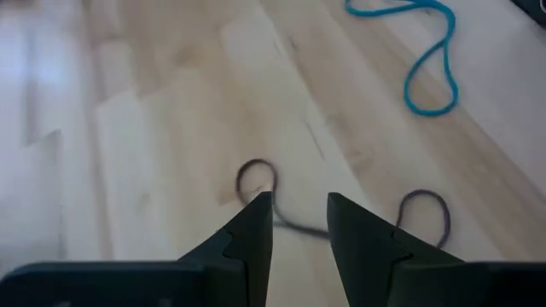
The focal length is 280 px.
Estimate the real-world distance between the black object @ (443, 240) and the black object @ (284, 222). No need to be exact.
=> ~9 cm
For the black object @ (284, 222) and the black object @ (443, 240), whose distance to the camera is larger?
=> the black object @ (284, 222)
